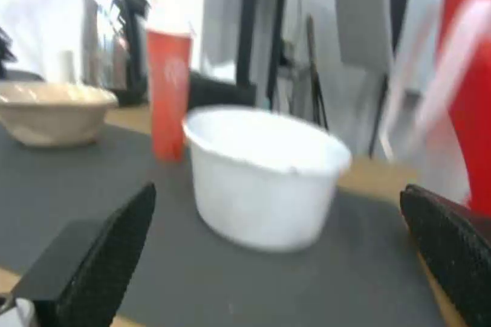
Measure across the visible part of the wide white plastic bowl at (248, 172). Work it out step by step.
Actual span ≈ 18.5 cm
Opposite edges: (190, 147), (329, 207)
Apparent span = √((329 − 190)² + (207 − 147)²) = 151 px
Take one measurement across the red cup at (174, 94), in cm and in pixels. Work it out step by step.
Actual span ≈ 6.6 cm
Opposite edges: (150, 94), (188, 94)
Apparent span = 188 − 150 = 38 px
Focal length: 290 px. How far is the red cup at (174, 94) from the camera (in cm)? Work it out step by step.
Depth = focal length × actual span / apparent span = 290 × 6.6 / 38 = 50.4 cm
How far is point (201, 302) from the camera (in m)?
0.28
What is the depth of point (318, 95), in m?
2.79
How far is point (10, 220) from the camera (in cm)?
33.1
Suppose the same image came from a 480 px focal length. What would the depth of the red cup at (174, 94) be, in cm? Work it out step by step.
Depth = focal length × actual span / apparent span = 480 × 6.6 / 38 = 83.4 cm
